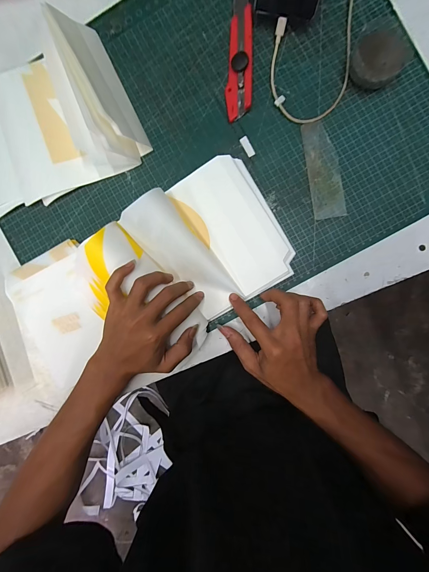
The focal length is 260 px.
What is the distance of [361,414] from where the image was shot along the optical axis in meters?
0.34

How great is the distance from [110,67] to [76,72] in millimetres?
79

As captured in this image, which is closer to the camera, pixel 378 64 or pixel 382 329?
pixel 378 64

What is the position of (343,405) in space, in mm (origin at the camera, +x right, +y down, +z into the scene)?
(162, 151, 333)

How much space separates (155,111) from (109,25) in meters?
0.14

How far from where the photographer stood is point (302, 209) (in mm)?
351

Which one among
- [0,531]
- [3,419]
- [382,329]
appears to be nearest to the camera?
[0,531]

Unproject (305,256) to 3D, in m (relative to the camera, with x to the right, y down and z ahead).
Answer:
(0.121, -0.039, 0.351)

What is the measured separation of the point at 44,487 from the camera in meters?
0.31

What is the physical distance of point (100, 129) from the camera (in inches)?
12.09

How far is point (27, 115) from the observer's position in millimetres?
363

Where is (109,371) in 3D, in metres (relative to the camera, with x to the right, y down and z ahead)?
(-0.128, 0.105, 0.323)

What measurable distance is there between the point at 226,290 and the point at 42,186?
0.964 feet

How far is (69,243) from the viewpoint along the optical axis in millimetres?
360

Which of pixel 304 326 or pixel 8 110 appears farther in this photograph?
pixel 8 110

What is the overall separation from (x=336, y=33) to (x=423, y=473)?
1.823 feet

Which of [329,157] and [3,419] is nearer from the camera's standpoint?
[329,157]

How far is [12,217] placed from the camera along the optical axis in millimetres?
377

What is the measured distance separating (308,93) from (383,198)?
0.550ft

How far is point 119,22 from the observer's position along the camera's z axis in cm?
36.4

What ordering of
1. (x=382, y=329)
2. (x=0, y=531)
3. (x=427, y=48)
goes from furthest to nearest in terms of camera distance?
(x=382, y=329) > (x=427, y=48) > (x=0, y=531)

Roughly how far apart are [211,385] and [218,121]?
404 mm

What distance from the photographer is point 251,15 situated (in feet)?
1.11
